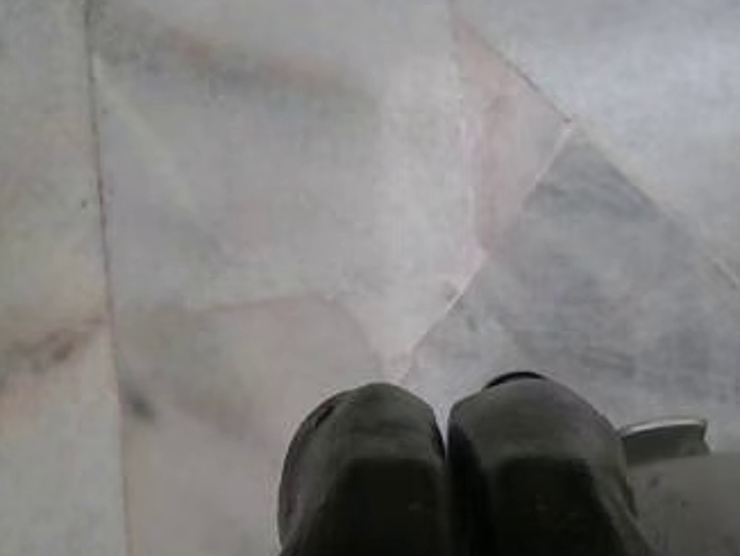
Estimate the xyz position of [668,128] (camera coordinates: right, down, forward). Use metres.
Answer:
(0.198, -0.099, 0.617)

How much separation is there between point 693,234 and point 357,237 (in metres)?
0.226

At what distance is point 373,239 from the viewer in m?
0.635

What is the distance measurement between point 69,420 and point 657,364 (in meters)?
0.418

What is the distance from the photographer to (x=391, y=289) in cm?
63.1

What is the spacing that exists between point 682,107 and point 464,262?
177 mm

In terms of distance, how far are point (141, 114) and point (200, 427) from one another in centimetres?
22.7

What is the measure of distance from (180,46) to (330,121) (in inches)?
4.75

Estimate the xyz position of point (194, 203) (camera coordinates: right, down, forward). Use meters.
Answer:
(-0.125, -0.052, 0.653)

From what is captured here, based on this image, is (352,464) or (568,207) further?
(568,207)

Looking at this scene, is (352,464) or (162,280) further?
(162,280)

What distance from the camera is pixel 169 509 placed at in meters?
0.645

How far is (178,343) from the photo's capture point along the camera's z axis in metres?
0.650

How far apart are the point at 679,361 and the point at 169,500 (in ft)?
1.212

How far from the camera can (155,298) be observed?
65.4 cm

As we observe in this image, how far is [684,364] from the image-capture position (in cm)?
60.8

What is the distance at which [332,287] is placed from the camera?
636 millimetres

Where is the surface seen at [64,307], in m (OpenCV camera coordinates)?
(-0.222, 0.022, 0.663)

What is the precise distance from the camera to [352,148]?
25.20 inches

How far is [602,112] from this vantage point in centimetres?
62.3

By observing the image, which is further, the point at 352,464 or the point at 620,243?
the point at 620,243
